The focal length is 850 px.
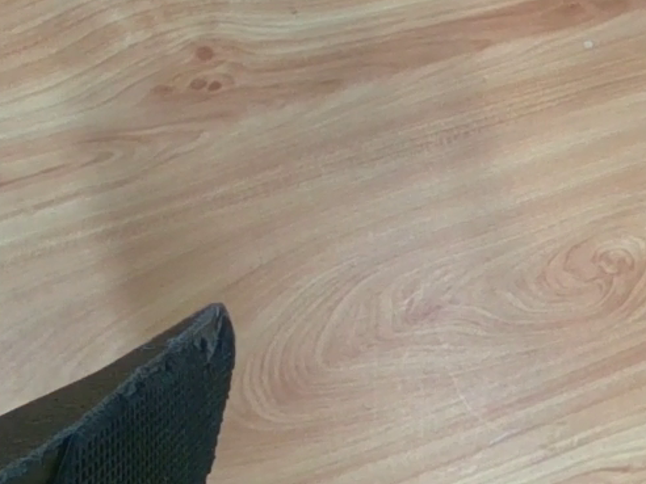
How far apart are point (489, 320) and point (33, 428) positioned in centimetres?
23.4

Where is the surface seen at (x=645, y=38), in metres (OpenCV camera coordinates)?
(0.130, -0.082, 0.327)

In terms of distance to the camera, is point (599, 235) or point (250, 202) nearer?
point (250, 202)

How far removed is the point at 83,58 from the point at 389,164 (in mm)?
107

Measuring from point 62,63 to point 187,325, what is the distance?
0.176m

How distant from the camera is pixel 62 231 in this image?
286mm

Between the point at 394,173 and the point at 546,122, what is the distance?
0.212ft

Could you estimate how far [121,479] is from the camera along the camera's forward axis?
0.105m

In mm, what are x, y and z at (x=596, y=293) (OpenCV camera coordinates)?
(107, 20, 321)

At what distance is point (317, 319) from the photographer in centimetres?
30.0

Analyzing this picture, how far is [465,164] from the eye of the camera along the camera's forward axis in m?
0.311

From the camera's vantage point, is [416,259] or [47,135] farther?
[416,259]

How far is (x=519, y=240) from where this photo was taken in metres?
0.315

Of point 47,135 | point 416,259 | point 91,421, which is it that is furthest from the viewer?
point 416,259

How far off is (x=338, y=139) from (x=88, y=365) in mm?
111

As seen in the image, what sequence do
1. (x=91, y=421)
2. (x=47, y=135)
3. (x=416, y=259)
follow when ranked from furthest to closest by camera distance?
(x=416, y=259) > (x=47, y=135) > (x=91, y=421)

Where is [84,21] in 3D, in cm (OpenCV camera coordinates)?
(-7.5, -7.1, 28.8)

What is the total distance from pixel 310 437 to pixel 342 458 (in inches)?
0.54

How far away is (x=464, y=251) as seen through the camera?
31.1 cm

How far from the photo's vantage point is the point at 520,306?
1.033 ft

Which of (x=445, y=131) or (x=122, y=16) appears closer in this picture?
(x=122, y=16)

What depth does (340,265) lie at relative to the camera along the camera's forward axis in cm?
30.2

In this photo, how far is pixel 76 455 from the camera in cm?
9.3
